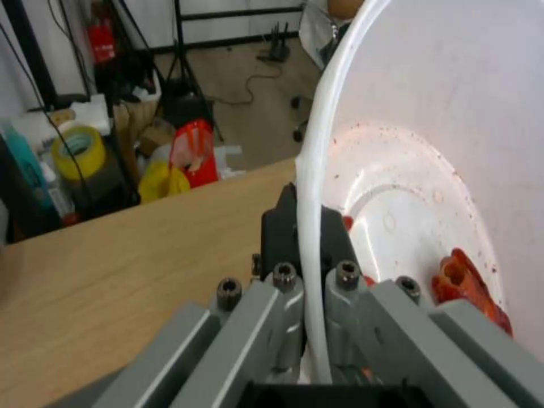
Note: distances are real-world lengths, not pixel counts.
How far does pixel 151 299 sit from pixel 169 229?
0.122 m

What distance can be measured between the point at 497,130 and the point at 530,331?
10.8 cm

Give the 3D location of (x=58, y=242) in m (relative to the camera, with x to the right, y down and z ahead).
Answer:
(-0.411, 0.050, 0.531)

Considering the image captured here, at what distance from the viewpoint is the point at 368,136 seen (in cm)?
19.2

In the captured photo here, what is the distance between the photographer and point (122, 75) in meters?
1.823

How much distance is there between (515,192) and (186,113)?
1827 millimetres

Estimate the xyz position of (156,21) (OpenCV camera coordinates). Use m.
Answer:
(-0.957, -1.169, 2.296)

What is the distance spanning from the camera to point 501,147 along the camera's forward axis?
195mm

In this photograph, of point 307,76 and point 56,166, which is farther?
point 307,76

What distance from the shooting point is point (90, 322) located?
0.458m

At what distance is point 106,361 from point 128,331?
43mm

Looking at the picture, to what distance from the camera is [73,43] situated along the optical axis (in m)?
1.428

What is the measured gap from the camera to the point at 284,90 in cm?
239.1

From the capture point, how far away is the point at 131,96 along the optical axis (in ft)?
5.780

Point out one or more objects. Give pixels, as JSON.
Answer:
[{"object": "red scraps", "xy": [470, 289]}]

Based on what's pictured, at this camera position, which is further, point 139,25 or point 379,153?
point 139,25

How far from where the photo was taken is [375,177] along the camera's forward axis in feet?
0.636
